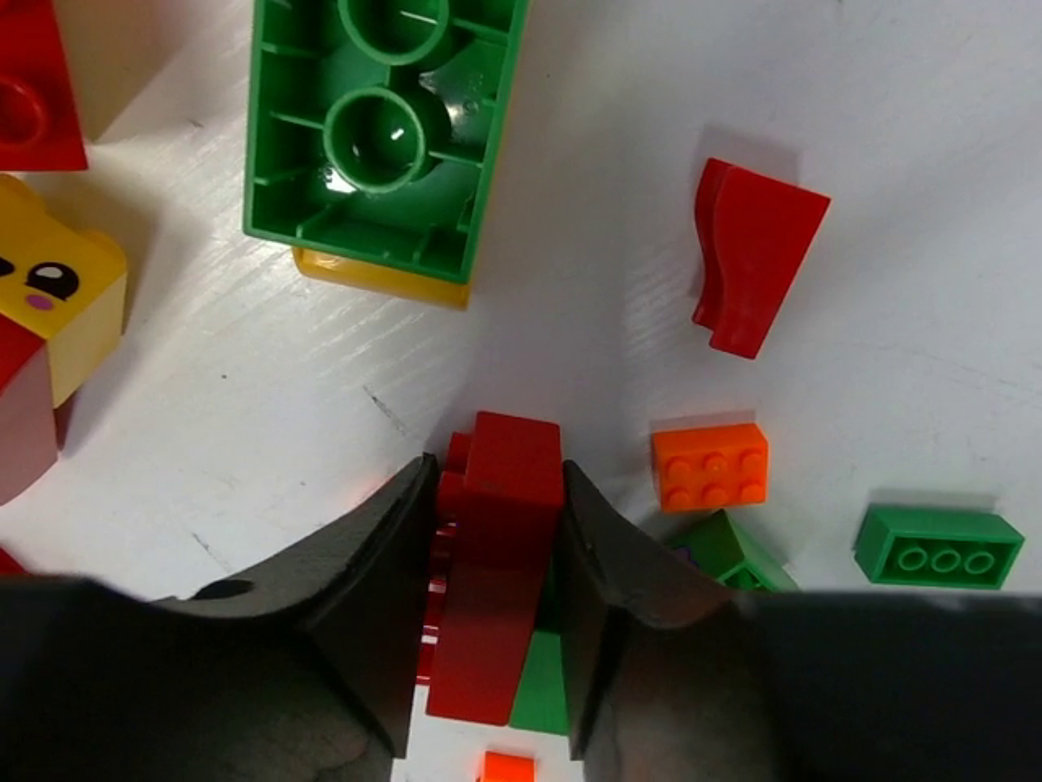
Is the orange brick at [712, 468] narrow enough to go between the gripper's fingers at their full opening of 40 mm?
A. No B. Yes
B. Yes

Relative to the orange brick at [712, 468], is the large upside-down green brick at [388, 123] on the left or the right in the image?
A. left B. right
A. left

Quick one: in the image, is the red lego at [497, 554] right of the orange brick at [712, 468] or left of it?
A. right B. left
B. left

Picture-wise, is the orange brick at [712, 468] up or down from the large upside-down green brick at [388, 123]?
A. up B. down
B. down

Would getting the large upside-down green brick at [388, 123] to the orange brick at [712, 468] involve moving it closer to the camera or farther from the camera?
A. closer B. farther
B. farther

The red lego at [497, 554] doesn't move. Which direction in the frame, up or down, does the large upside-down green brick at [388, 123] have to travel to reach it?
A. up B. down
B. down

